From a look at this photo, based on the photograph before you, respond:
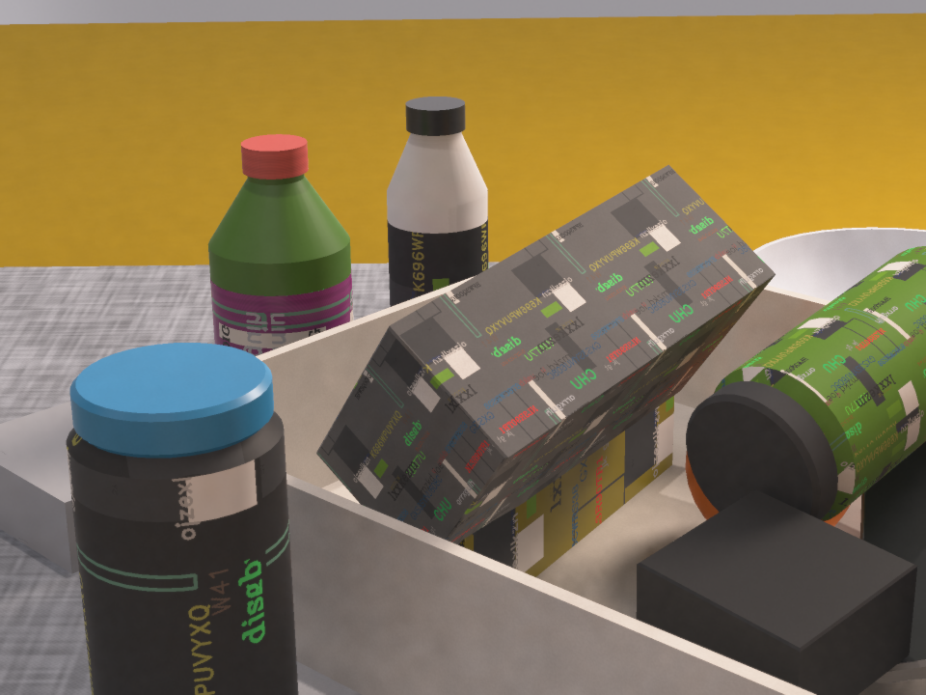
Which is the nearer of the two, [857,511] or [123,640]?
[123,640]

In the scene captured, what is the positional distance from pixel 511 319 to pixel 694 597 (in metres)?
0.125

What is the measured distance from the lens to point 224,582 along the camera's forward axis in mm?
575

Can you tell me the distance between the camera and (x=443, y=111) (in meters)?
0.899

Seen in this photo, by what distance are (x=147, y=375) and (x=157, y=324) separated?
0.473 meters

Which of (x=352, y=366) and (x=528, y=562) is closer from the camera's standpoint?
(x=528, y=562)

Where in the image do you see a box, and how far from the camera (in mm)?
(783, 596), 601 mm

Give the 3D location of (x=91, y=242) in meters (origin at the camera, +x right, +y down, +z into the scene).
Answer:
(-0.666, -0.187, 3.250)

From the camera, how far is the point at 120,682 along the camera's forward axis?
589 millimetres

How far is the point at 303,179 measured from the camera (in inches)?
32.59

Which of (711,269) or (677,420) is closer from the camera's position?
(711,269)

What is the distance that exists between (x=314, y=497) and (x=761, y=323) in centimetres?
29.5

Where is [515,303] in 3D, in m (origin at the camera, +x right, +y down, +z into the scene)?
(0.019, -0.016, 0.668)

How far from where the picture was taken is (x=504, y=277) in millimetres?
674

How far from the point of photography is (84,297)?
3.592 ft

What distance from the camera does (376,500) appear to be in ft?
2.256

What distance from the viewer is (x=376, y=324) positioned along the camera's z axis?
83.3 centimetres

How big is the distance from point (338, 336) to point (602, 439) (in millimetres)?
141
